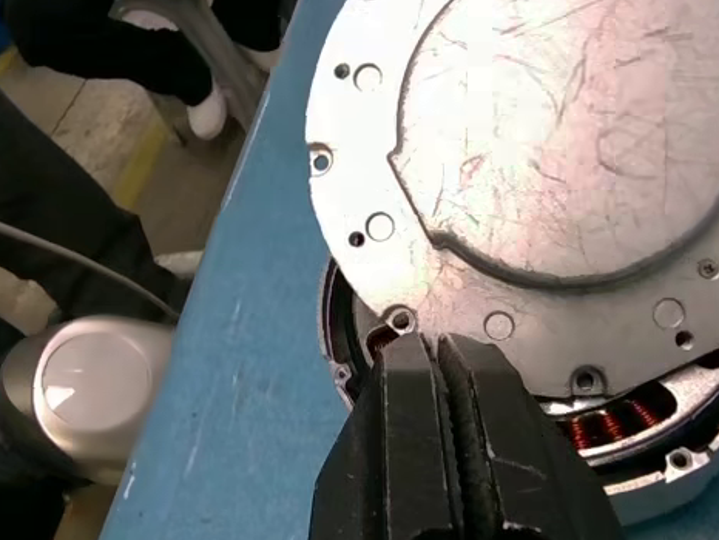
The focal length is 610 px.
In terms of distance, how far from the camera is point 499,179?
0.10 meters

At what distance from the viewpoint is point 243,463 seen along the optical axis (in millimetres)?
164

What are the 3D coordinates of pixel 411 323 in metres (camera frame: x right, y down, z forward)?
(0.009, 0.009, 0.103)

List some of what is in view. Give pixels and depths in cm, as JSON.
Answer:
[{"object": "motor housing", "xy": [708, 445], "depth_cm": 9.9}, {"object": "lid", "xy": [570, 121], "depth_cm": 10.2}]

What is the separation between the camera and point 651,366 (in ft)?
0.32

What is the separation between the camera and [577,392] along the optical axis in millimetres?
98

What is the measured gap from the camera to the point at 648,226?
0.10 m

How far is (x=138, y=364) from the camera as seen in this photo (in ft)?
1.14

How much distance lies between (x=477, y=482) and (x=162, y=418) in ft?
0.46

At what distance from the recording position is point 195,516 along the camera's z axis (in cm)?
16.0

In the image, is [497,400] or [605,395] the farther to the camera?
[605,395]

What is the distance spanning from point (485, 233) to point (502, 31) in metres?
0.04

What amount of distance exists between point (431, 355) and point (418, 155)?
35mm

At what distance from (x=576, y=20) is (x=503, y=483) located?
0.260ft

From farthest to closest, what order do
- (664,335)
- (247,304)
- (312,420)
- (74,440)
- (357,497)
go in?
(74,440), (247,304), (312,420), (664,335), (357,497)

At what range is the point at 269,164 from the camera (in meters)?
0.24

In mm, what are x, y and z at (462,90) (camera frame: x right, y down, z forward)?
(18, -31, 107)

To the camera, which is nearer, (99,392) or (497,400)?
(497,400)
